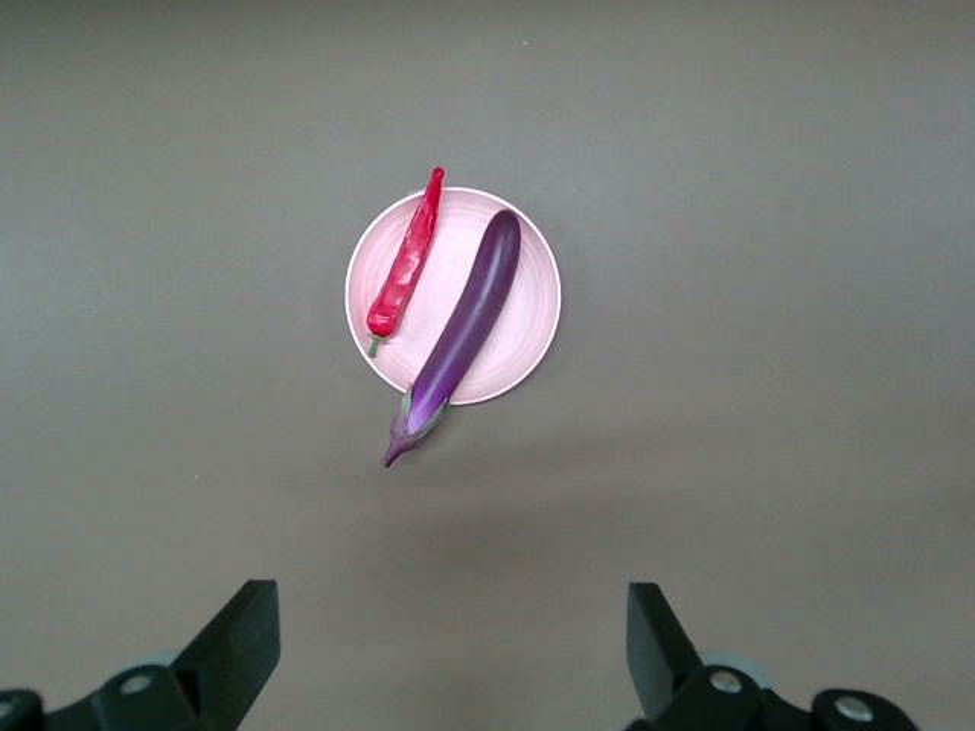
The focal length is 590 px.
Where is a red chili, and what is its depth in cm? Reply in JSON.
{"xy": [393, 296], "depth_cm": 53.5}
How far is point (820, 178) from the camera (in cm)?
54.4
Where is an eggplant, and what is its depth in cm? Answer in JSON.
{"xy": [482, 300], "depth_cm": 51.9}
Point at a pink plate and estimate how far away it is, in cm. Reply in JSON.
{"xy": [523, 334], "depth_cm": 55.8}
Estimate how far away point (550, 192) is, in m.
0.55
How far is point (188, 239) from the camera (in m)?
0.56
